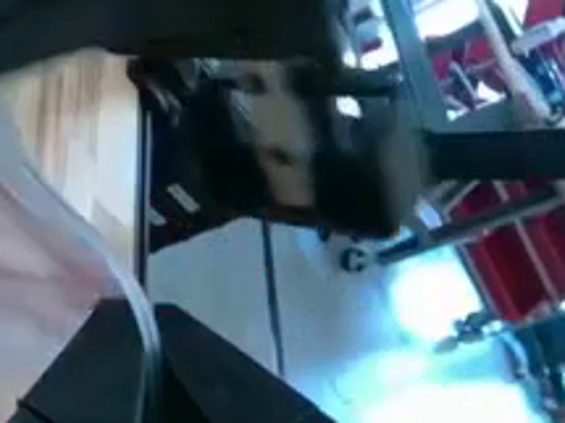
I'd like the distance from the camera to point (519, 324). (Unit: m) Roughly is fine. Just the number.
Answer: 4.4
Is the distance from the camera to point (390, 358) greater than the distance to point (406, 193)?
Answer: Yes.
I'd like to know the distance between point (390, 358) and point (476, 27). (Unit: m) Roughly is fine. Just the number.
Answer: 1.5
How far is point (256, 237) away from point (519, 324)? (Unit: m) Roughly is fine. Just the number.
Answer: 1.7
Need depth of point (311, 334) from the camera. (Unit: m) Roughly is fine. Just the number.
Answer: 3.3
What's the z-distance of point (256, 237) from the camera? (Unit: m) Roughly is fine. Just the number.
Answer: 3.3
